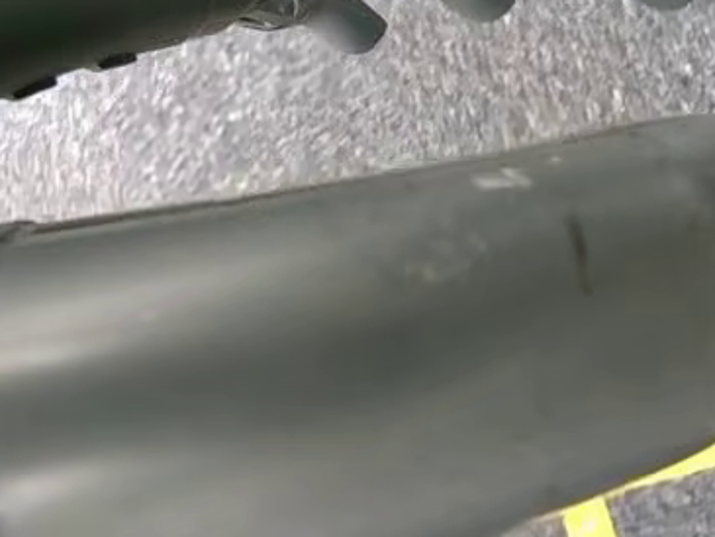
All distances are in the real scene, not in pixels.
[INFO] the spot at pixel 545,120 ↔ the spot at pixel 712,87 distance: 16.9 cm
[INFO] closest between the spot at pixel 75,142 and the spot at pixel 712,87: the spot at pixel 712,87
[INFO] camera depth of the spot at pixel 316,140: 102.7 cm
